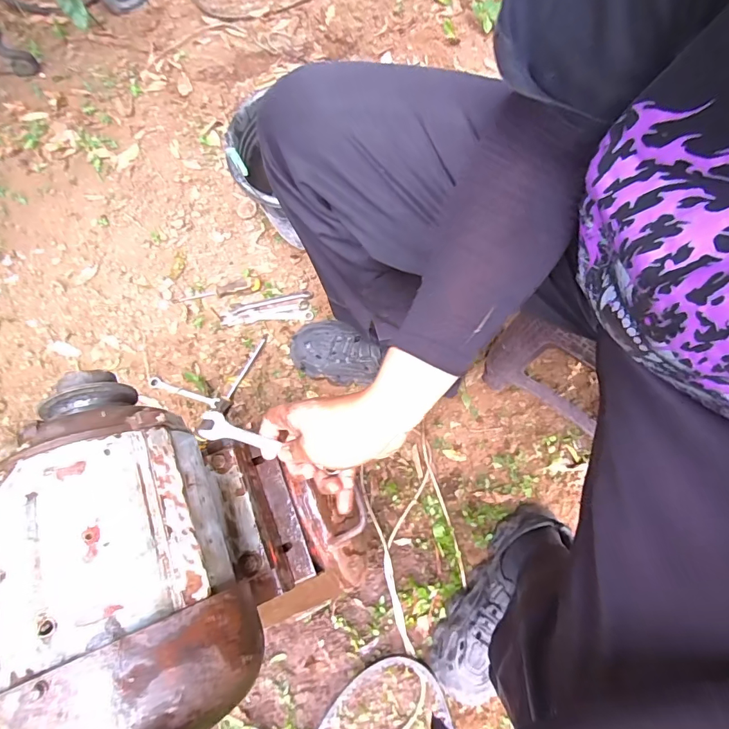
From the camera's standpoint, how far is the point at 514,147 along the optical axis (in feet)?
0.99

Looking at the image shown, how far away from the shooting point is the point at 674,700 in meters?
0.20

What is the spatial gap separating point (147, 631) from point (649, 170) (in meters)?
0.40

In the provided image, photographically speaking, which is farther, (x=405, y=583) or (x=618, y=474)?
(x=405, y=583)

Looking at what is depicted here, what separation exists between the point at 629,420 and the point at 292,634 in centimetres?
60.0

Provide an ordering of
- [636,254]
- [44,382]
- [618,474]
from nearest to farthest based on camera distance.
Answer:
[636,254], [618,474], [44,382]

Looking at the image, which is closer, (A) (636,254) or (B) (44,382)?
(A) (636,254)

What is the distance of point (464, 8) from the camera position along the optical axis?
3.465 feet

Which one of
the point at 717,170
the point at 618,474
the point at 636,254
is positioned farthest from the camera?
the point at 618,474

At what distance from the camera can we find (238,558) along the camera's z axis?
39.2 centimetres

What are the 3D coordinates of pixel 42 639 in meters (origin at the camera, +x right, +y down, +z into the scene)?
(-0.185, 0.158, 0.243)

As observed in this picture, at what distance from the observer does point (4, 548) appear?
266 millimetres

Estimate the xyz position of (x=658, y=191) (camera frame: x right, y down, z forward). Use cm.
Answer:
(16.8, -9.9, 24.2)

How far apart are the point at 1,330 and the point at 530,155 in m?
1.02

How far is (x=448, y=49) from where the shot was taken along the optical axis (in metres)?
1.02

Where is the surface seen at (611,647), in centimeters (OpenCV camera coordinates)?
(14.4, 16.5, 24.8)

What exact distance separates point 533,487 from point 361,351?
374 millimetres

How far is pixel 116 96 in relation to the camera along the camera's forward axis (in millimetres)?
1025

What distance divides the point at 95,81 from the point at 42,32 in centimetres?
23.4

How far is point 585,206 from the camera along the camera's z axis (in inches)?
11.71

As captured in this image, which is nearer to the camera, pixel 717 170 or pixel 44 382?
pixel 717 170

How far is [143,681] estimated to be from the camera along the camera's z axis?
0.24m

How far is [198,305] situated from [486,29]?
3.077 feet
